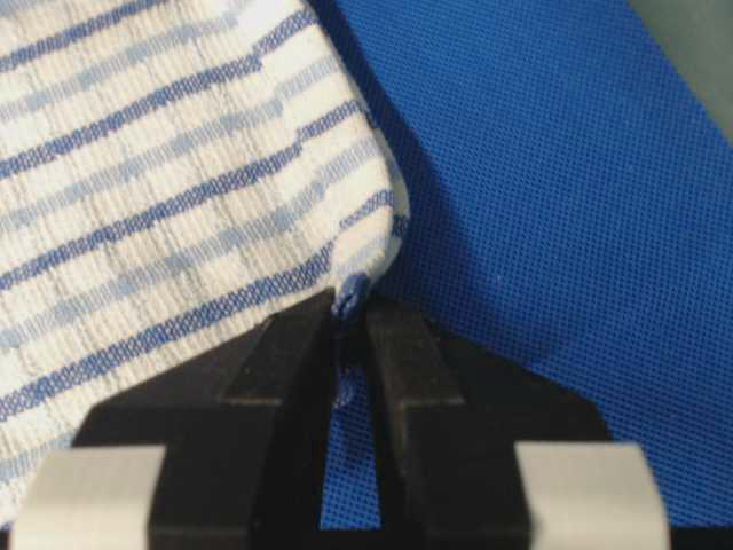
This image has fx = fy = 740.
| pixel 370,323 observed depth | 12.7 cm |
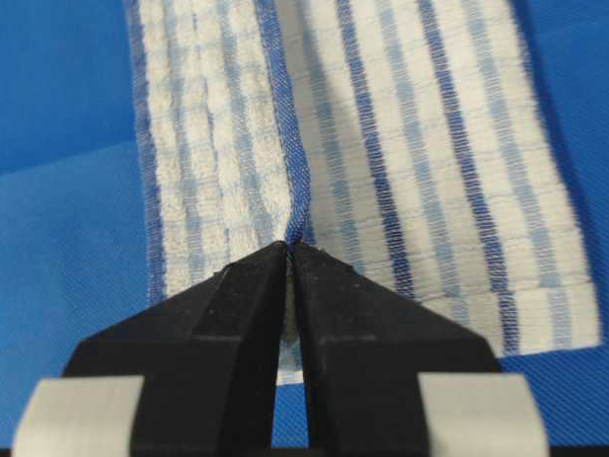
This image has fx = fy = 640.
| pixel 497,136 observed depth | 19.4 cm |
